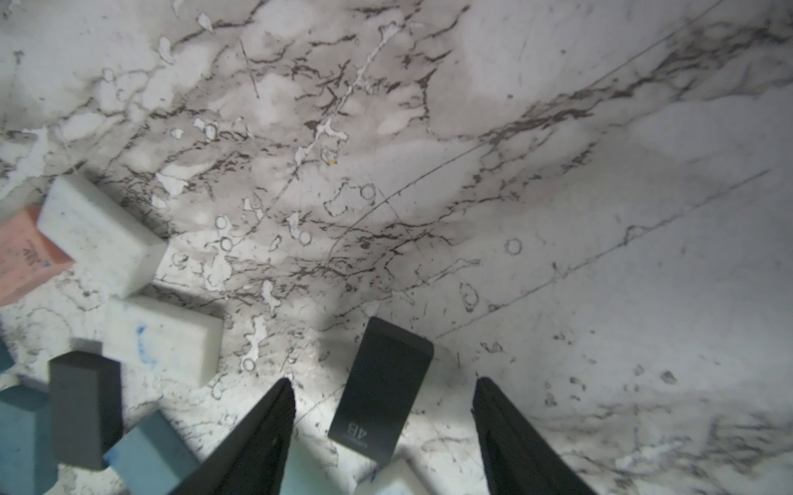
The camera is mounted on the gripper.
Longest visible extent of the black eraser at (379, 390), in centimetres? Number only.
4.6
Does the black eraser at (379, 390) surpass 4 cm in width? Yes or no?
No
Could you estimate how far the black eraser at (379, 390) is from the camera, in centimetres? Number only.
10.0
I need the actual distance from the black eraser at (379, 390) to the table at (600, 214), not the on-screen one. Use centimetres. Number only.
9.4
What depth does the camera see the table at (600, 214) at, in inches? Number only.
3.6
